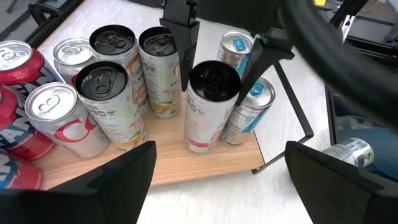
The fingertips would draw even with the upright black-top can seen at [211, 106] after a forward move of 0.101 metres.
